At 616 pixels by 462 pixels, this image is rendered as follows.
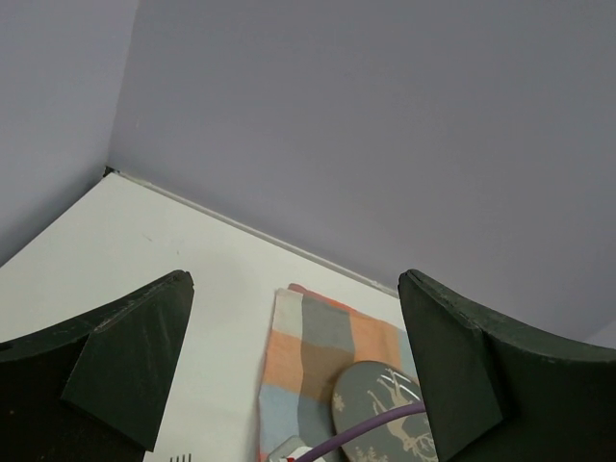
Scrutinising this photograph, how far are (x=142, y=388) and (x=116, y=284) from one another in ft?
1.571

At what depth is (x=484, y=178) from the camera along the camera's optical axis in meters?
0.704

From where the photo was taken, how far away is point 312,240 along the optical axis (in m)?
0.814

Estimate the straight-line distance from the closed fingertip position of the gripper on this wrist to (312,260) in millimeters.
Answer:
660

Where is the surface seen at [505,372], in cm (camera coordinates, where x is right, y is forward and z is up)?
(3.8, 7.2, -2.6)

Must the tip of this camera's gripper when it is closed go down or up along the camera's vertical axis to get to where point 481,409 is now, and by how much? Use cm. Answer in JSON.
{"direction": "down", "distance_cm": 2.2}

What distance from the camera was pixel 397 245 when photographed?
0.807 meters

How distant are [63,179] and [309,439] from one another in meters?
0.537

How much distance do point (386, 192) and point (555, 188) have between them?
1.042ft

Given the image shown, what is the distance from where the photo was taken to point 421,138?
0.669 metres

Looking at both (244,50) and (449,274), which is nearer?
(244,50)

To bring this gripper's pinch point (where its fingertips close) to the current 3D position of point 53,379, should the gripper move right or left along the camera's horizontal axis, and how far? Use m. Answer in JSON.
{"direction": "left", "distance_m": 0.043}

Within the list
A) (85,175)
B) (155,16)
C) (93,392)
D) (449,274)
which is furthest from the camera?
(449,274)

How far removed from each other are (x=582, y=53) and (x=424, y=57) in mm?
238

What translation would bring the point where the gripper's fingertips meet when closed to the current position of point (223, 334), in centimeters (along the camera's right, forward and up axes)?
(-12.2, 40.3, -12.8)

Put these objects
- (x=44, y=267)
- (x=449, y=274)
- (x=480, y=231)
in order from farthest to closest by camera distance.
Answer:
(x=449, y=274), (x=480, y=231), (x=44, y=267)

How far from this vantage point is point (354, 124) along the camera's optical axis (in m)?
0.665

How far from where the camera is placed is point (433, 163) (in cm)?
69.5

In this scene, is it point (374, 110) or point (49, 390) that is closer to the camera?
point (49, 390)

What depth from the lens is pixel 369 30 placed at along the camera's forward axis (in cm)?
57.7

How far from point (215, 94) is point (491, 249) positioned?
631 mm

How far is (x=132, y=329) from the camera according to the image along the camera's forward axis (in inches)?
3.99

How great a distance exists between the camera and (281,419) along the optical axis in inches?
19.20

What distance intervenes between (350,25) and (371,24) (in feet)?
0.101

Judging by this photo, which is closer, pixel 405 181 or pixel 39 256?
pixel 39 256

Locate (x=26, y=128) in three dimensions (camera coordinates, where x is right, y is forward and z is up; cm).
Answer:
(-34.2, 44.8, 13.0)

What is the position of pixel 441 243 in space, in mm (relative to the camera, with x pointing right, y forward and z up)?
(276, 795, -14)
